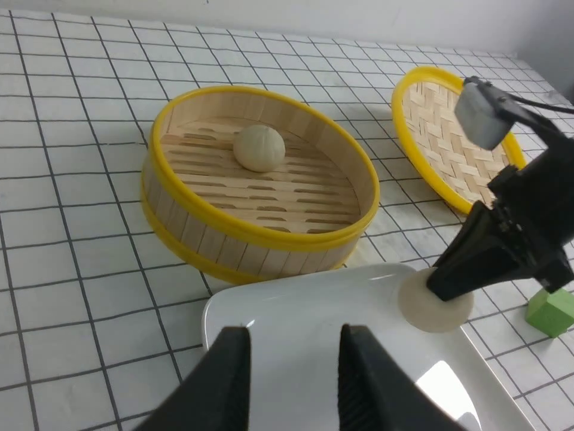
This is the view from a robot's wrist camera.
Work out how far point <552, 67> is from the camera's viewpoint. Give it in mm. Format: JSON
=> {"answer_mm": 1214}
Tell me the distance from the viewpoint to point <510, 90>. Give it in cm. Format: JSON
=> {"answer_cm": 97.3}
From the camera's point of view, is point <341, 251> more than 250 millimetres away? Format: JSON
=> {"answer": true}
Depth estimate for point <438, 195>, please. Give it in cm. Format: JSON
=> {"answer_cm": 65.6}
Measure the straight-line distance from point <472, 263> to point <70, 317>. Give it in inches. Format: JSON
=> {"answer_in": 11.6}
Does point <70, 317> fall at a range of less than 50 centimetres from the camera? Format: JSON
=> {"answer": true}
